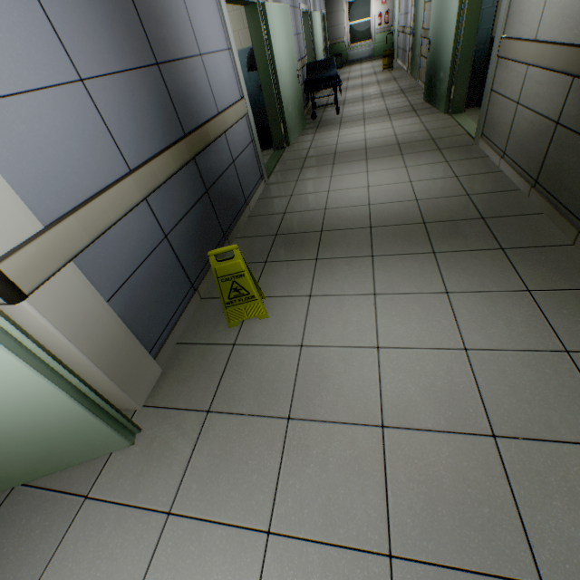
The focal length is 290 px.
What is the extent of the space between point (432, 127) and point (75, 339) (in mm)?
5776

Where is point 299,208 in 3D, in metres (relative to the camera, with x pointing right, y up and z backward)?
(0.12, 1.00, -3.57)

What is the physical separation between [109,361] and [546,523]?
2129mm

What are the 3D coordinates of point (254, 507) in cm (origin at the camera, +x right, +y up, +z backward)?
(-16, -100, -134)

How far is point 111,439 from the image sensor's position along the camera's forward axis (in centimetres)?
156

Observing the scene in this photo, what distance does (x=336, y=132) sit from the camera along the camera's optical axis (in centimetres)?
582

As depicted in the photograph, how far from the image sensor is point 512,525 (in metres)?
1.13

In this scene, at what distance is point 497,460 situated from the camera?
1.29 m

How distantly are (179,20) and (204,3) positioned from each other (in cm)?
67

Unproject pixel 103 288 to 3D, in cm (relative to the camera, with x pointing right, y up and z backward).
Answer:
(-106, 1, -165)

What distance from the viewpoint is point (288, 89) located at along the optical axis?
17.8ft

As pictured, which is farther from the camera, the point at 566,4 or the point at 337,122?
the point at 337,122

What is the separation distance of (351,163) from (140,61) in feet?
10.2

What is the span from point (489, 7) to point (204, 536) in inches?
284

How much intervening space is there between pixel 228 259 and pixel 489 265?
1964mm

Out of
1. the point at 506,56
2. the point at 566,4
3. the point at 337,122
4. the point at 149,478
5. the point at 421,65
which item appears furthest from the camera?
the point at 421,65

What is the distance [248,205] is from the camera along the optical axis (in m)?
3.72

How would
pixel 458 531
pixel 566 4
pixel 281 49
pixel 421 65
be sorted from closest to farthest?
pixel 458 531 < pixel 566 4 < pixel 281 49 < pixel 421 65

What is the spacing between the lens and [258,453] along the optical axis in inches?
59.5

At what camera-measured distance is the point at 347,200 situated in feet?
11.4

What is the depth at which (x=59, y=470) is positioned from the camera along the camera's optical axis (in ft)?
5.29

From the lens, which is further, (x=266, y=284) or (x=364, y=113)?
(x=364, y=113)

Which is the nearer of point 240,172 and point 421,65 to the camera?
point 240,172
